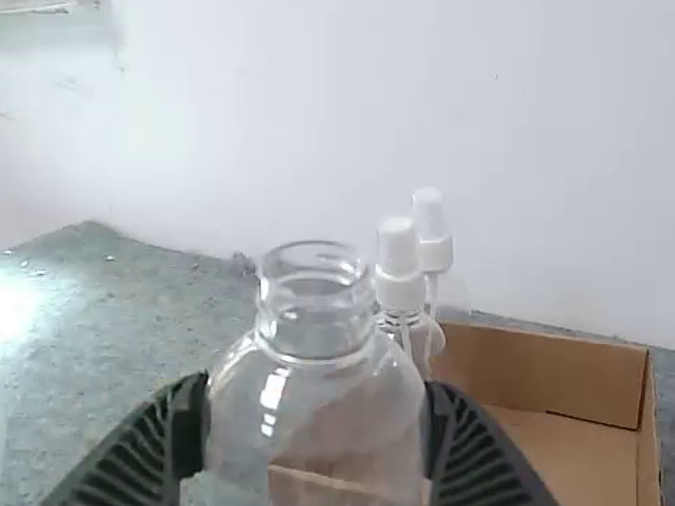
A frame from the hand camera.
depth of the spot at pixel (422,138) (cm): 50.8
the spot at pixel (16,16) minus the spot at pixel (596,460) depth (cm): 35.9
depth at the uncapped bottle near (314,394) (cm): 9.7
